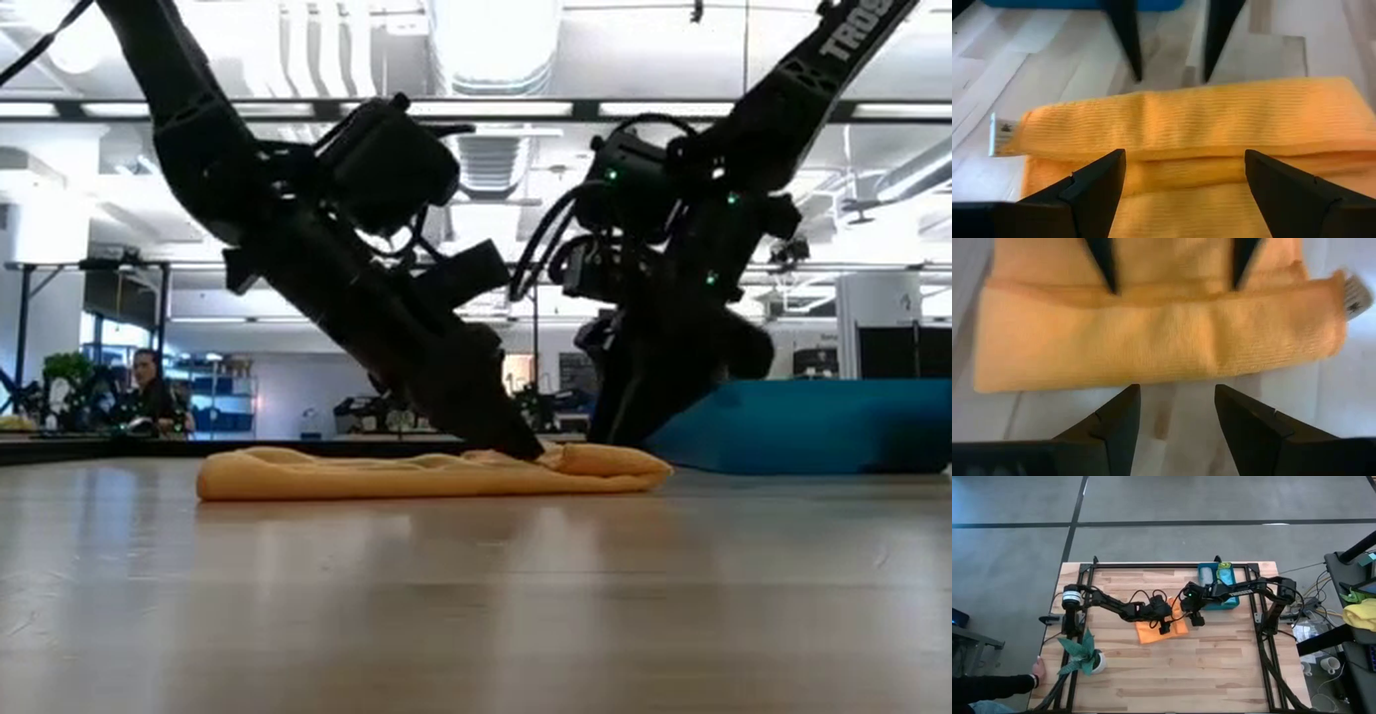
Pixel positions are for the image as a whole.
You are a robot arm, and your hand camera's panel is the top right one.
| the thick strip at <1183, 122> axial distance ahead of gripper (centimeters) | 1.5 |
